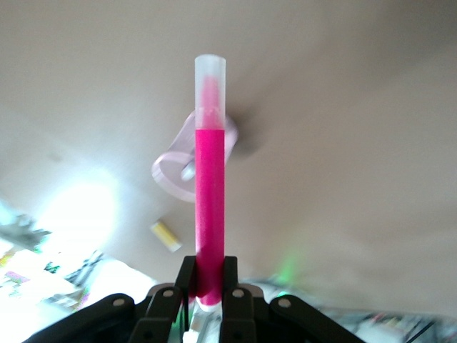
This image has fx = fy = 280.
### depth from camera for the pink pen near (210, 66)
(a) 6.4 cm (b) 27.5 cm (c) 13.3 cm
c

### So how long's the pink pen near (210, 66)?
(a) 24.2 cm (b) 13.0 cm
b

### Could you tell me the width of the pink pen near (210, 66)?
1.4 cm

